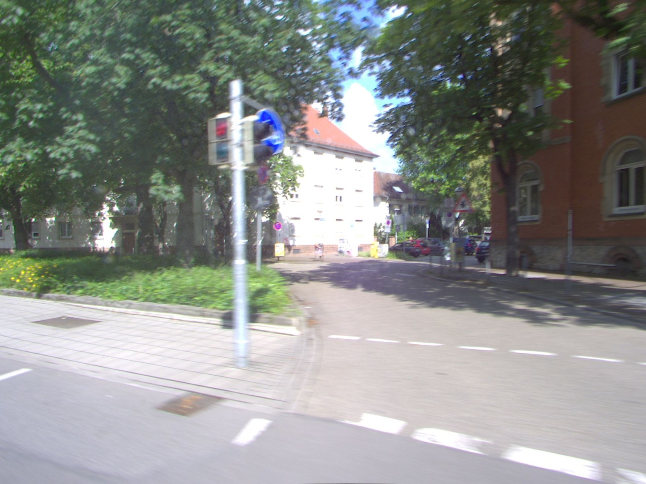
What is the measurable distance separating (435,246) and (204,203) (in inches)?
876

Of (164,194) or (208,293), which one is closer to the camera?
(208,293)

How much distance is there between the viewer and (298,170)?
31506mm

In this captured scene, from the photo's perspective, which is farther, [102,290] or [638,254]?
[638,254]

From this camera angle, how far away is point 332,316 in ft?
27.0

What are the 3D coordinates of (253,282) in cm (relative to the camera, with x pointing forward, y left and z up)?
(912, 156, -90)

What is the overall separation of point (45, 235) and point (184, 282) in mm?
40006

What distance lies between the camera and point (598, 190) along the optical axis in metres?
14.4

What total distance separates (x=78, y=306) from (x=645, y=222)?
55.4 feet

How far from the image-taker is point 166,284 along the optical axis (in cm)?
911

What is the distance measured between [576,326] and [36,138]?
462 inches

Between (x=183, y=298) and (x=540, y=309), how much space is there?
25.0ft

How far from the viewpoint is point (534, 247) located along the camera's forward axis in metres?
17.0

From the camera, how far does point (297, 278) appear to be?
16.5m

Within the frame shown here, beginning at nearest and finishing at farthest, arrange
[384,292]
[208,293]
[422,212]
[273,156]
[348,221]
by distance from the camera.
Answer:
[273,156], [208,293], [384,292], [348,221], [422,212]

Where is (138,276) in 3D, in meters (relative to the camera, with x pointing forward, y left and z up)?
(10.89, 4.92, -0.88)

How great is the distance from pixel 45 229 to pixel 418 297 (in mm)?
42733

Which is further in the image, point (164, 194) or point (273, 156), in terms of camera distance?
point (164, 194)

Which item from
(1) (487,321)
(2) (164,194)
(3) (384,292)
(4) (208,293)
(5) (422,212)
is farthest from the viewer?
(5) (422,212)

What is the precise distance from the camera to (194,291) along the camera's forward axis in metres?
8.38

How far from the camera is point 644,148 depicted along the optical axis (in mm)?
12764

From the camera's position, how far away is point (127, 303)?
8952 millimetres

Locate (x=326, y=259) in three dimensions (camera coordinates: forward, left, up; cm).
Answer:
(3087, -27, -132)
